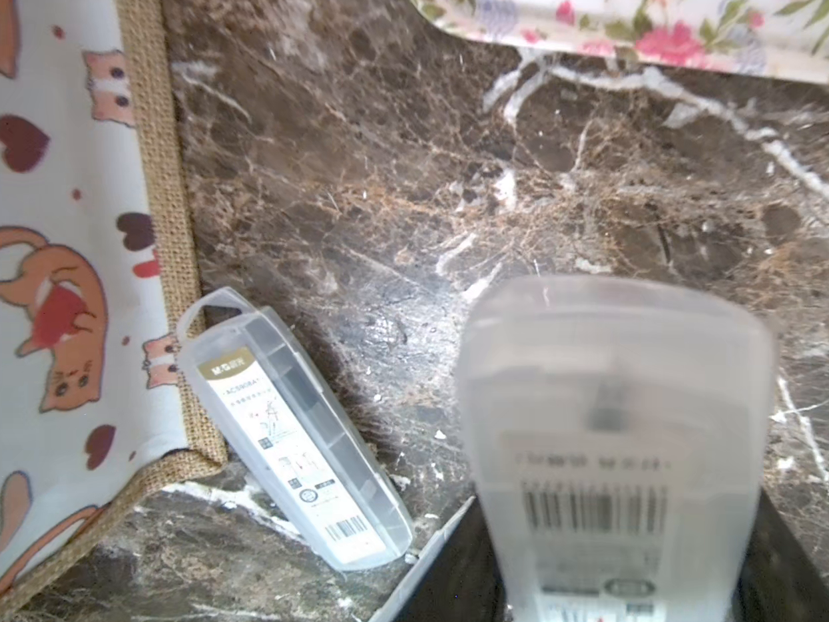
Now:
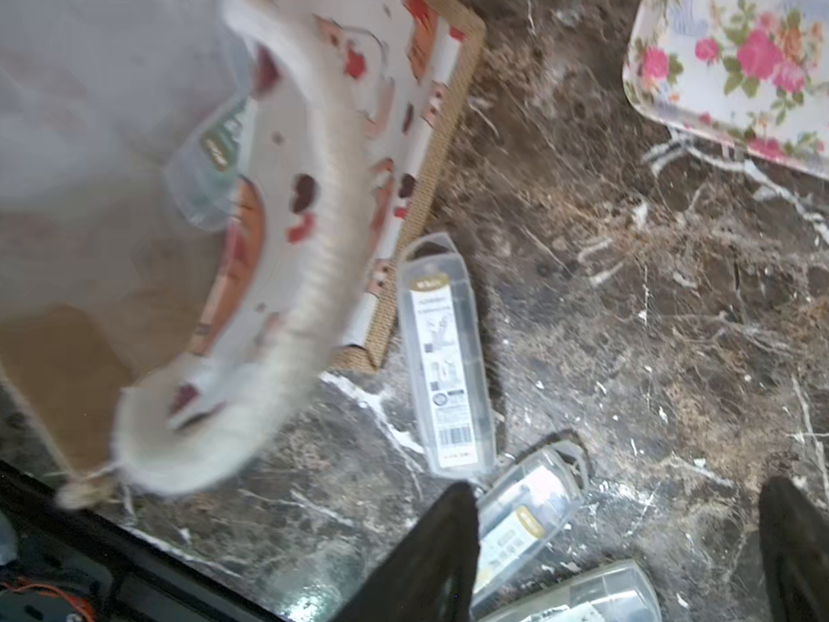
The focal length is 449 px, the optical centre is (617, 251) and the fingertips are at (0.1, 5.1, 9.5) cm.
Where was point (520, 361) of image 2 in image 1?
[405, 414]
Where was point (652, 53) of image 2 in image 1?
out of view
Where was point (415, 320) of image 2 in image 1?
[230, 415]
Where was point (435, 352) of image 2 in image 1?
[277, 446]
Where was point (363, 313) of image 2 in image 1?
[164, 413]
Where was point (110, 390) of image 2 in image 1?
out of view
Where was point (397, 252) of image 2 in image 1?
[173, 325]
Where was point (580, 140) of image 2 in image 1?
[381, 95]
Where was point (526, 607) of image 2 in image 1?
out of view
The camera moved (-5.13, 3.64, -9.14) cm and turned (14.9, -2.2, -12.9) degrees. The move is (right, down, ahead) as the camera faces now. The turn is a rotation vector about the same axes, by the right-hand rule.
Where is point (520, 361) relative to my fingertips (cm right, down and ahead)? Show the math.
Match in image 1: (405, 414)
Lens distortion: small
Without the rotation = (405, 414) rotated by (-14.9, 2.2, 12.9) degrees = (353, 498)
Parallax in x = 353 − 520 = -167 px
Pixels from centre = 353 − 617 = -264 px
Depth = (focal length × move right − pixels from centre × move ahead) ÷ parallax = (449 × (-5.13) − (-264) × (-9.14)) ÷ (-167) = (-2303.37 − 2412.96) ÷ (-167) = -4716.33 ÷ (-167) = 28.2 cm
Right of the camera ≈ -6.1 cm
Down from the camera ≈ 6.5 cm
Offset = (right, down, depth) − fingertips = (-6.1, 6.5, 28.2) − (0.1, 5.1, 9.5) = (-6.2, 1.4, 18.7) cm
Would the fingertips close on that exact spot? no
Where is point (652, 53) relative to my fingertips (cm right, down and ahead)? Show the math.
Match in image 1: out of view, so can't triangulate
Depth by eye ≈ 26.7 cm
Right of the camera ≈ 2.1 cm
Down from the camera ≈ -11.0 cm
Offset = (right, down, depth) − fingertips = (2.1, -11.0, 26.7) − (0.1, 5.1, 9.5) = (2.0, -16.1, 17.2) cm
Would the fingertips close on that exact spot? no
